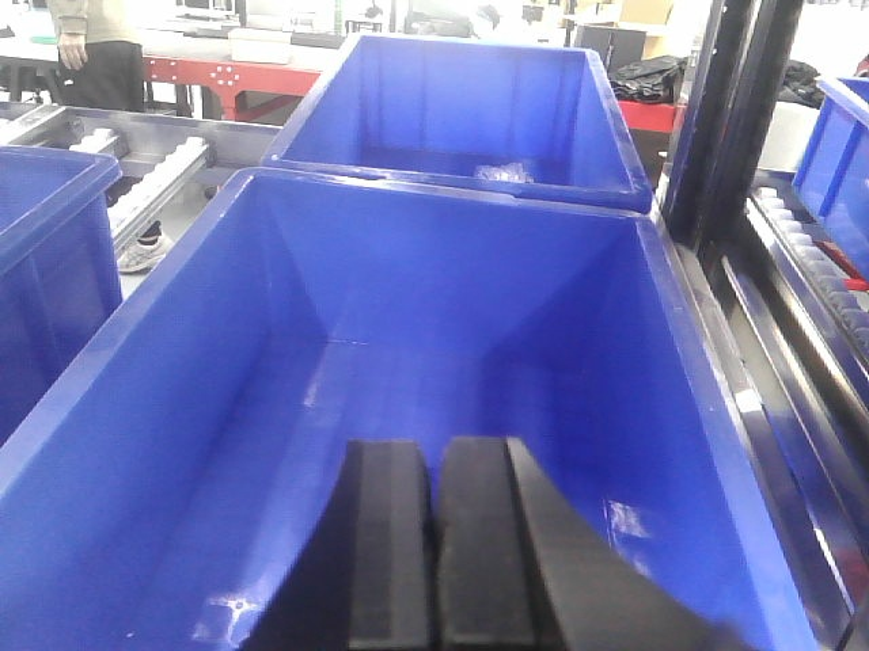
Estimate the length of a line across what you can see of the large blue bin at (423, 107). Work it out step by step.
Actual size ≈ 35.1 cm
Edge pixels: (308, 93), (628, 132)
Size in pixels = sqrt((628 - 308)^2 + (132 - 93)^2) = 322 px
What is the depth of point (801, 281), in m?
0.776
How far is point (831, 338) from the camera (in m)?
0.699
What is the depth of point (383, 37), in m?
0.985
